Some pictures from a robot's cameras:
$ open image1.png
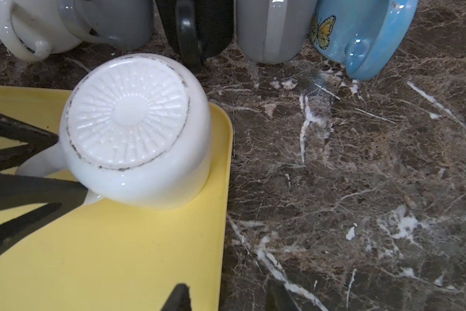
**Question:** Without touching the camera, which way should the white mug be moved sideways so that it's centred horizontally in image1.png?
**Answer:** right

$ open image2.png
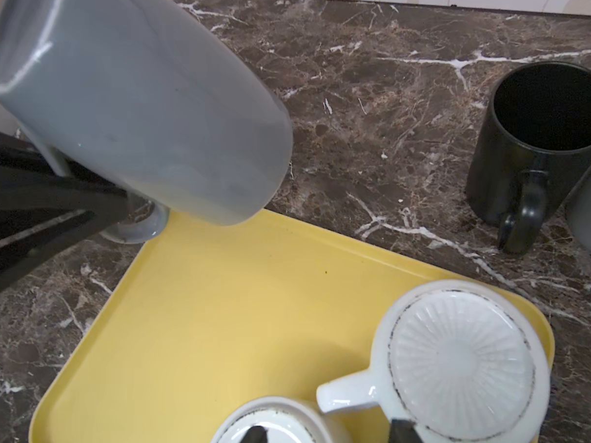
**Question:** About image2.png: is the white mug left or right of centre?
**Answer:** right

